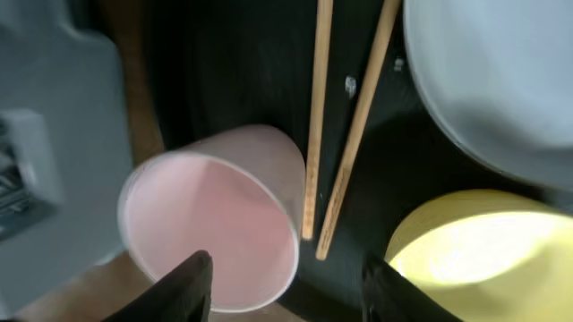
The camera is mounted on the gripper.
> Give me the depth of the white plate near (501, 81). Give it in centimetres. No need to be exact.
about 15cm
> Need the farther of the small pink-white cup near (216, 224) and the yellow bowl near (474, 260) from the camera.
the yellow bowl
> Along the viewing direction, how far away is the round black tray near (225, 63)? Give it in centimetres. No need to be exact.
about 18cm
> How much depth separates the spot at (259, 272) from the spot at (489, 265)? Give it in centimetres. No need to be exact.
about 5cm
